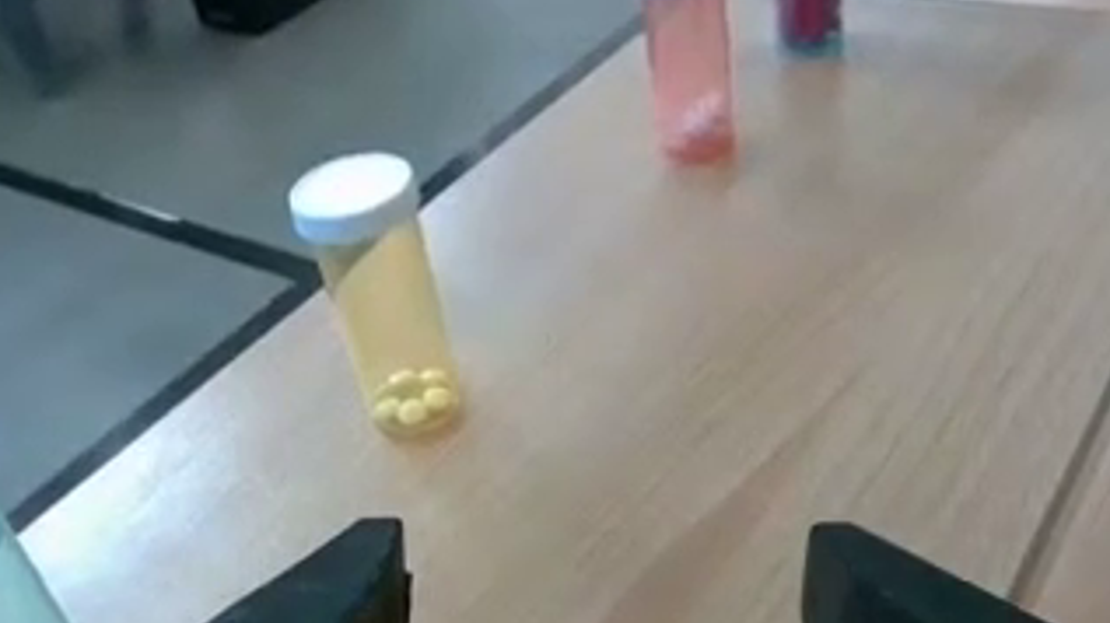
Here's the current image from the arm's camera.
In a vertically flipped version of this photo, is the yellow pill bottle near (x=355, y=197) on the right or left? Format: JSON
Answer: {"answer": "left"}
After spinning the image a half circle, would the yellow pill bottle near (x=355, y=197) lie right or left of centre? Format: JSON
Answer: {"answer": "right"}
